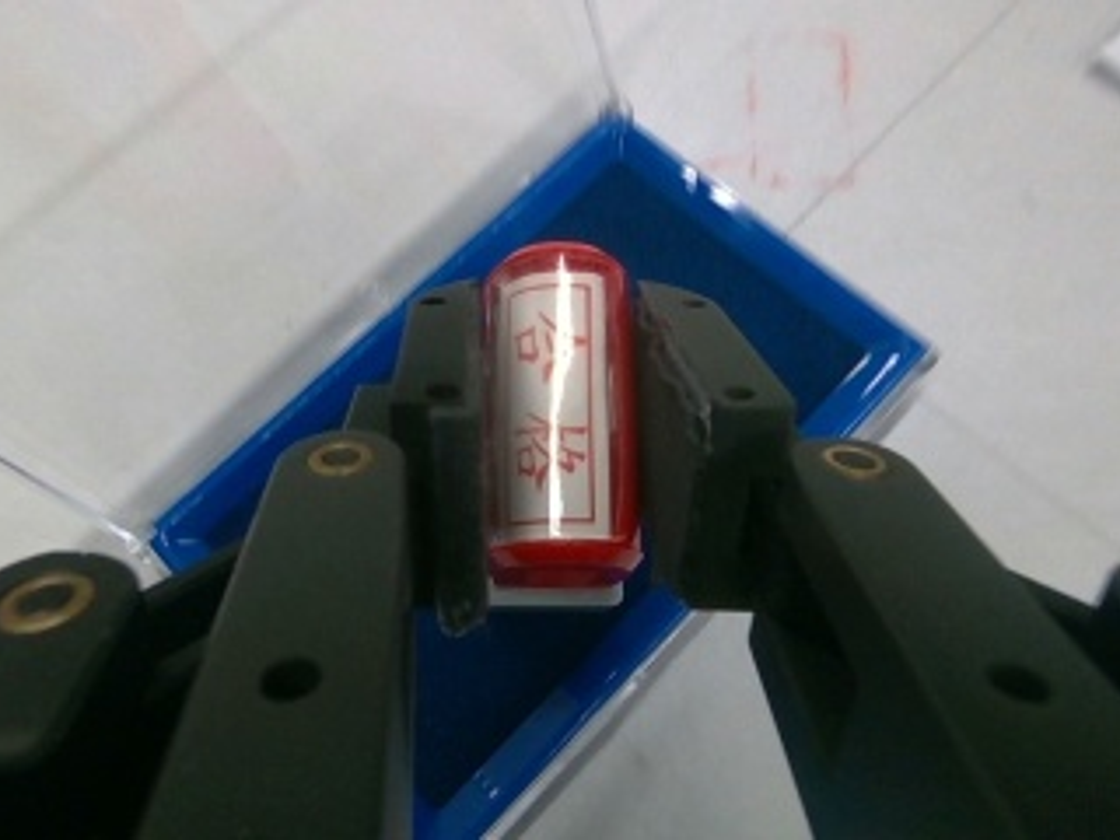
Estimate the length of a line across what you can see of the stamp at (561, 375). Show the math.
Real size ≈ 5.0 cm
Opposite edges: (561, 243), (561, 600)
Size in the image = 600 - 243 = 357 px
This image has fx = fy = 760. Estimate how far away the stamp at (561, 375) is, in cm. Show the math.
Distance from the camera = focal length * real size / size in the image = 760 * 5.0 / 357 = 10.6 cm
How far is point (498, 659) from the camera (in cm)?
13.6
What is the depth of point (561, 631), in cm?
13.6
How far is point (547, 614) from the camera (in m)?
0.138
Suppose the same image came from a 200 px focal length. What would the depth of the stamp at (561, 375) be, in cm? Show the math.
Distance from the camera = focal length * real size / size in the image = 200 * 5.0 / 357 = 2.8 cm
